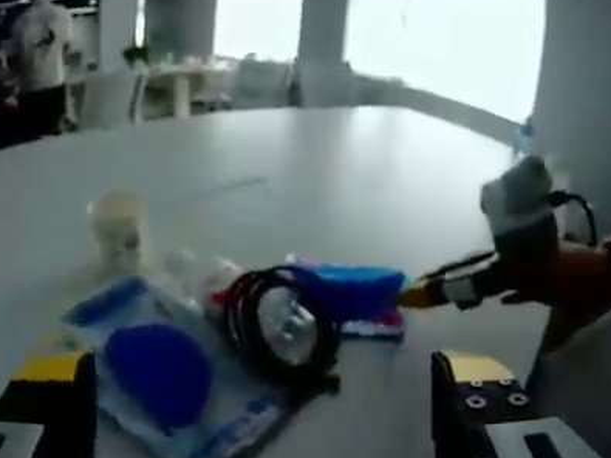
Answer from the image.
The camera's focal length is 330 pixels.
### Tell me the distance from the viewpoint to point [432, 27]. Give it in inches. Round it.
81 inches.

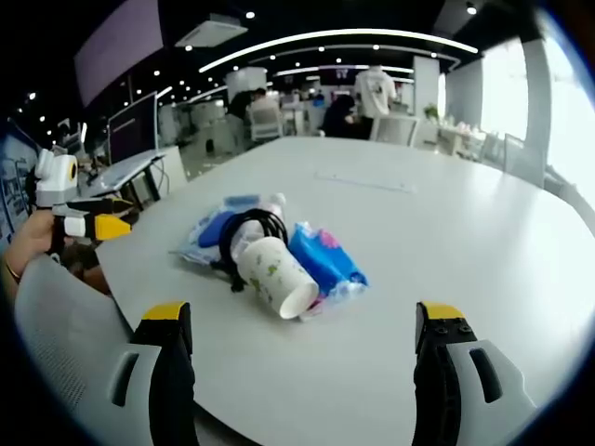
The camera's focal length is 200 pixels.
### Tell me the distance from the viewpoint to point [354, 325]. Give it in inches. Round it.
8 inches.

